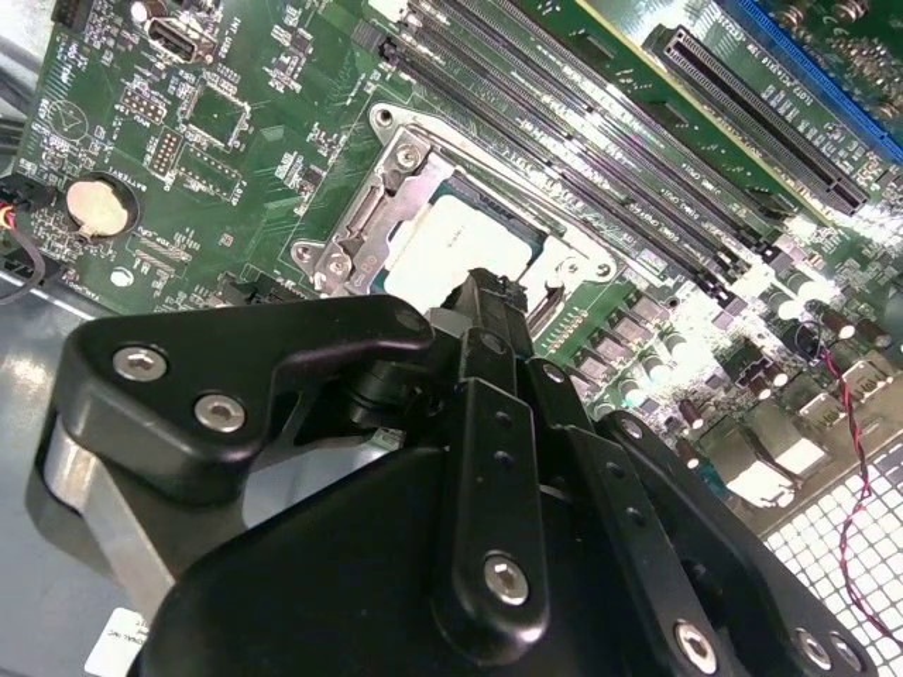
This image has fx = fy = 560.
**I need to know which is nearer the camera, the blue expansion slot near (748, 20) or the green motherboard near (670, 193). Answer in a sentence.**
Looking at the blue expansion slot near (748, 20) and the green motherboard near (670, 193), the camera sits closer to the blue expansion slot.

